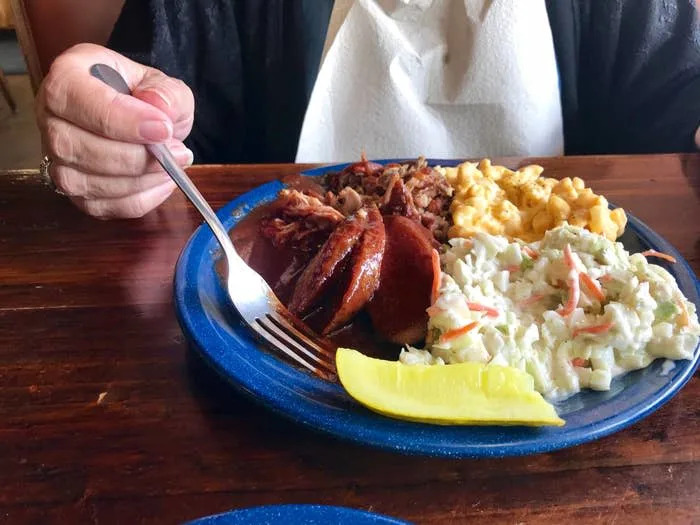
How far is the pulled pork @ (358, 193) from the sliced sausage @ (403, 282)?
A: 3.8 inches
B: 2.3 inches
A
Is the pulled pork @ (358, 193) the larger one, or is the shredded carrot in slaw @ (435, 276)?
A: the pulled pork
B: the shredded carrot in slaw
A
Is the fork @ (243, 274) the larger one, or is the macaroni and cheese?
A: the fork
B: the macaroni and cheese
A
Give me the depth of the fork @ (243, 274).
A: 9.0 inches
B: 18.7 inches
B
